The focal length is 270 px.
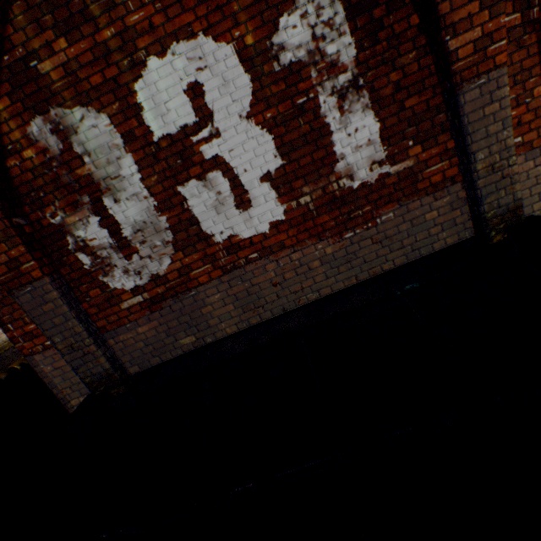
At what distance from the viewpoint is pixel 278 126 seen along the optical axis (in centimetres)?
275

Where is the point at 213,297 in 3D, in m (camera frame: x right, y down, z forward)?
(-0.69, 0.32, 3.27)

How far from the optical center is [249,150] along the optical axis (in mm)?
2809

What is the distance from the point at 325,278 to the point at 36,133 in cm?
338

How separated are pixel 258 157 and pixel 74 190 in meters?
1.98

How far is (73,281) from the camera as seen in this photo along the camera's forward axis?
125 inches

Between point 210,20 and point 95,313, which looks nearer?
point 210,20

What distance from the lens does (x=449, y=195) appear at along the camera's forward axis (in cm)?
300

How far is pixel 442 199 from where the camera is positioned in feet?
9.86

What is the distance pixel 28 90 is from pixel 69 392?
3429 millimetres

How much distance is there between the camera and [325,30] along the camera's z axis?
253 centimetres

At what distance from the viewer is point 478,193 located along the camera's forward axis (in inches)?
111

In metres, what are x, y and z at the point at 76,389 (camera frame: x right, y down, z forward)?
(-2.49, 1.53, 3.47)

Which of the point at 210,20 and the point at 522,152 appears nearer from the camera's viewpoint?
the point at 210,20

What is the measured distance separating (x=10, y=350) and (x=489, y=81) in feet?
54.6

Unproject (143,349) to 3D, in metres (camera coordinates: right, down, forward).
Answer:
(-1.62, 1.01, 3.45)

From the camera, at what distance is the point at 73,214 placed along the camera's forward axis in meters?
2.95

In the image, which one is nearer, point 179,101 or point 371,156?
point 179,101

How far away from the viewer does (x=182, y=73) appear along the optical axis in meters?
2.60

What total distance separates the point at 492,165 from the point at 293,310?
8.41ft

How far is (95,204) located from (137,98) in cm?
117
